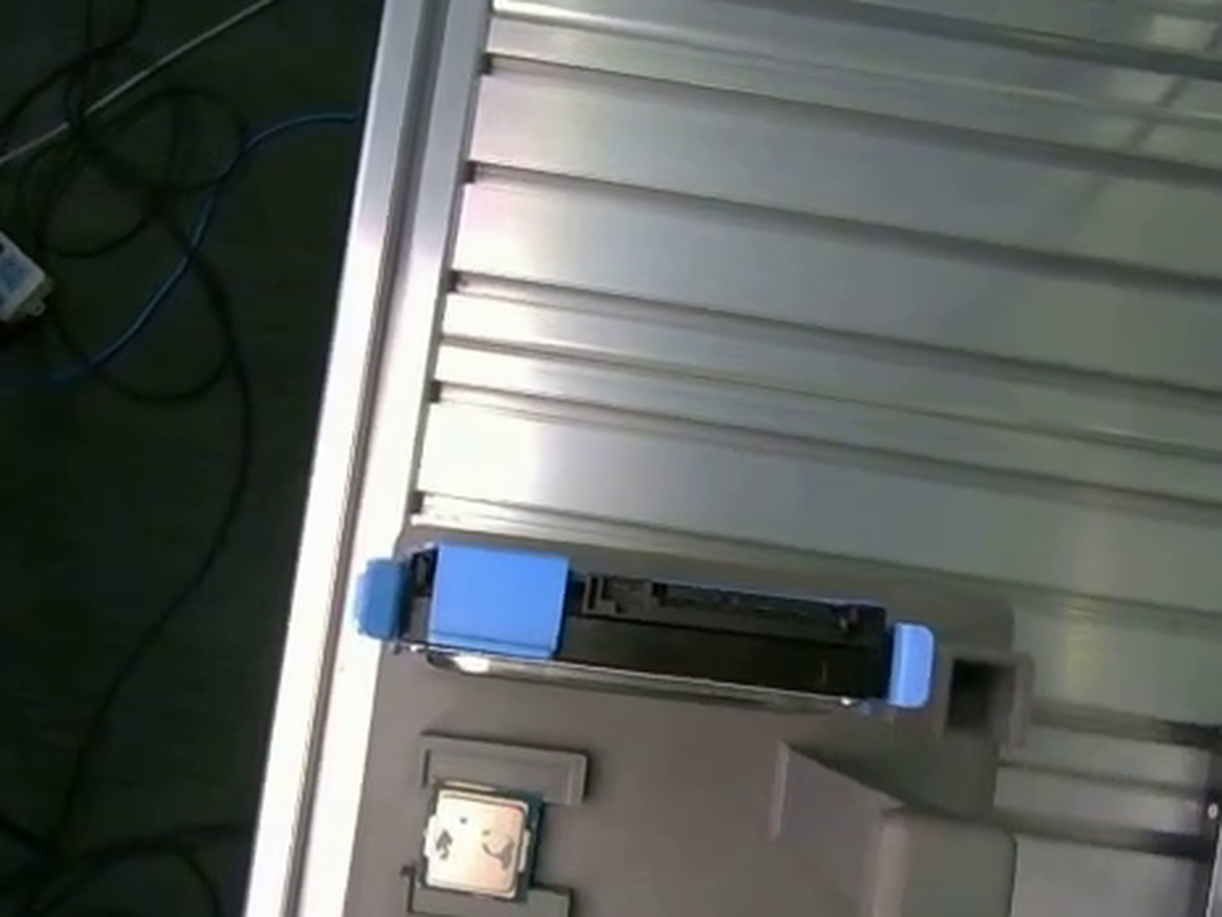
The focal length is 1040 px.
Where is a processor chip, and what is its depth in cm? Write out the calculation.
Position in the image: (479, 831)
Edge pixels: (427, 835), (528, 850)
Size in the image = sqrt((528 - 427)^2 + (850 - 835)^2) = 102 px
Physical size: about 3.4 cm
Depth = focal length * physical size / size in the image = 1040 * 3.4 / 102 = 34.7 cm
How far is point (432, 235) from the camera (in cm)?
36.5
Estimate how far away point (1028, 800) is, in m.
0.366
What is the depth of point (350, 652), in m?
0.369
